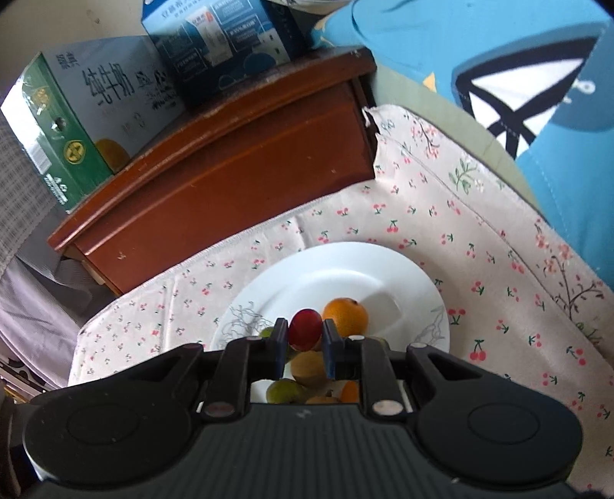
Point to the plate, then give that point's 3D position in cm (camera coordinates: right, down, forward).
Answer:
(345, 265), at (4.0, 0.6, 26.5)

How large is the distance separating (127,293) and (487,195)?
0.483 metres

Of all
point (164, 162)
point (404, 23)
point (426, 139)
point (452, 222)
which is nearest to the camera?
point (404, 23)

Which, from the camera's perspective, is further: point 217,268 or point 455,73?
point 217,268

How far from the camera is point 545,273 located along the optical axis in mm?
126

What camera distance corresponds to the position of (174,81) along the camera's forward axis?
440mm

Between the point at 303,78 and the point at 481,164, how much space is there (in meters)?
0.192

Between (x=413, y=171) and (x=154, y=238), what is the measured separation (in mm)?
328

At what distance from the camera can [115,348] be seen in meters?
0.331

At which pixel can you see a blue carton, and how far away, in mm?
(223, 42), 371 mm

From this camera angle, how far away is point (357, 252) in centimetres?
26.4

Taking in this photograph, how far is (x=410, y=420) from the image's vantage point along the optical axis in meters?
0.053

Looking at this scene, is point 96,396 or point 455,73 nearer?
point 96,396

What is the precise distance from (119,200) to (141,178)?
0.044 m

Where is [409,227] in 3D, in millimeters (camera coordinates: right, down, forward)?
(108, -32, 276)

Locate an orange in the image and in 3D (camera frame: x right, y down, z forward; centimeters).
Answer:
[345,317], at (3.1, 4.2, 20.2)

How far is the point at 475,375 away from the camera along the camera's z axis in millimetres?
65

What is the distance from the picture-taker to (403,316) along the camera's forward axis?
0.208m

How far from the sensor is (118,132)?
0.281 meters

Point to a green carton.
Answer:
[69, 127]

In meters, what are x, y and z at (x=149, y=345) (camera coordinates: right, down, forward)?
(-0.191, 0.108, 0.308)

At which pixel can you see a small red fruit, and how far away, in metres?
[305, 329], 0.140 metres
